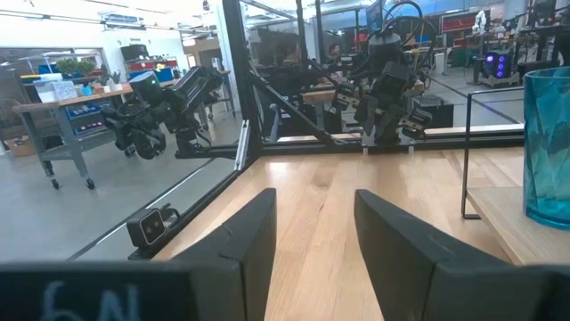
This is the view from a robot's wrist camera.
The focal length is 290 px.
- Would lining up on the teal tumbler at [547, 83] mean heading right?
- yes
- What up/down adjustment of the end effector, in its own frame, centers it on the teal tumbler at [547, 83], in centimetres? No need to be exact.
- You'd move 3 cm up.
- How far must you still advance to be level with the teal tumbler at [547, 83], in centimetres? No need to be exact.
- Something like 19 cm.
